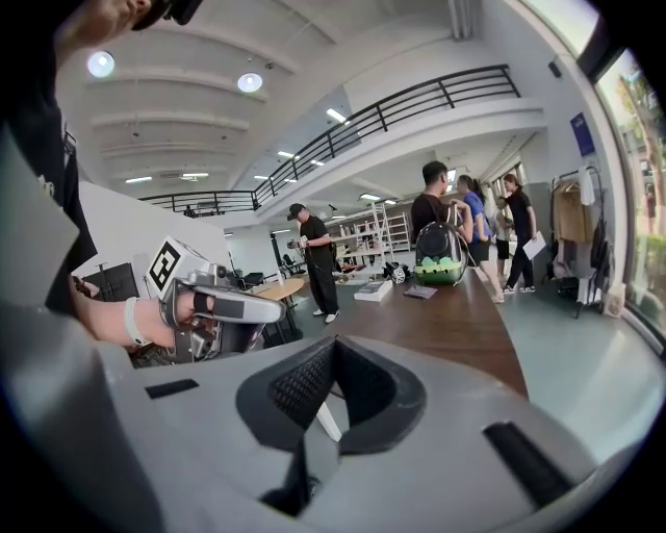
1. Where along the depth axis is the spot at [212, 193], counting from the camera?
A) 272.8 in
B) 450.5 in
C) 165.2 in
C
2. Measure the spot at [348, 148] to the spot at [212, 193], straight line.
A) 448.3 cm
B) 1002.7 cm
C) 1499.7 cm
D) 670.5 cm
A
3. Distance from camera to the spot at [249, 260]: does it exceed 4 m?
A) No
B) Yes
B
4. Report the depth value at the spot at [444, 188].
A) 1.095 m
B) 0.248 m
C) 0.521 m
A
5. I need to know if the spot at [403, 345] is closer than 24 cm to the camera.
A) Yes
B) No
B
